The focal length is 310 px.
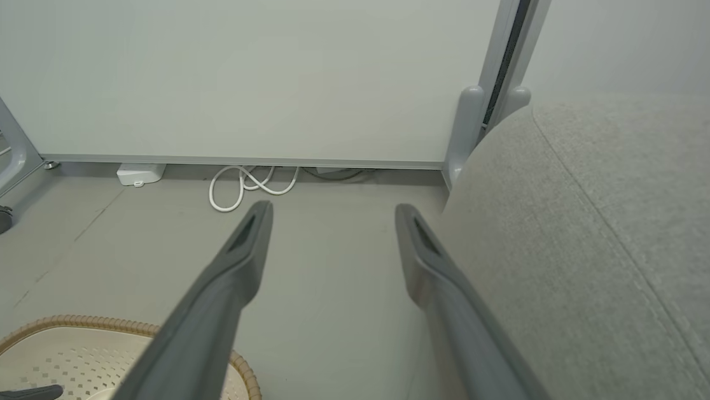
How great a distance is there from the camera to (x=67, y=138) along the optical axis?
0.629m

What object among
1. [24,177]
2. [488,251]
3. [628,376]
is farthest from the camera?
[24,177]

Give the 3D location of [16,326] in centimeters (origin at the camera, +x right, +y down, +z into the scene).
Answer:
(-53.9, 20.3, 43.8)

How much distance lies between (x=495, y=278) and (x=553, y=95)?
1.563 feet

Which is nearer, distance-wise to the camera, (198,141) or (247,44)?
(247,44)

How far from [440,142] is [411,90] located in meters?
0.129

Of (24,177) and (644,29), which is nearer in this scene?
(644,29)

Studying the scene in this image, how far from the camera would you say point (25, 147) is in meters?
0.629

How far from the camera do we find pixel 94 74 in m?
0.534

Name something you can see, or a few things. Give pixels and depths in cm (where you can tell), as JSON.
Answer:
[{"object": "seat", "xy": [600, 223], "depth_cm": 17.6}, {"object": "white cable", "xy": [249, 186]}, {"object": "pale partition panel", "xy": [219, 65], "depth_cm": 52.6}]

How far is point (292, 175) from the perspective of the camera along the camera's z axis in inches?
29.02

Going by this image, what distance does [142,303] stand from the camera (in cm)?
48.4

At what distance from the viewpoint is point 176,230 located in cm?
60.1

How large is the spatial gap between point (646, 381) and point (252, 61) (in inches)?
23.04

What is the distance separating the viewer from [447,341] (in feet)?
0.221

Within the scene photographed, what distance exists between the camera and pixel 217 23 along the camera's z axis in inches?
18.96

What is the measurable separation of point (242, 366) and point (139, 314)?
0.309 metres

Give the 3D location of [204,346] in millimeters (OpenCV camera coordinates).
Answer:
(-30, 29, 60)
